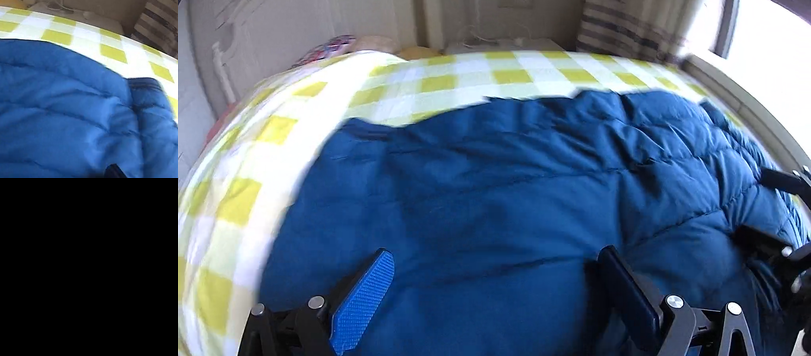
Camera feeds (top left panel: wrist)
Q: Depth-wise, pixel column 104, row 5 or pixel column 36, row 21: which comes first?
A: pixel column 36, row 21
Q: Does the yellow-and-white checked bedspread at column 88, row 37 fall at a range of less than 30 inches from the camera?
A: yes
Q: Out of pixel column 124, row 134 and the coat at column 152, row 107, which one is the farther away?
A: the coat at column 152, row 107
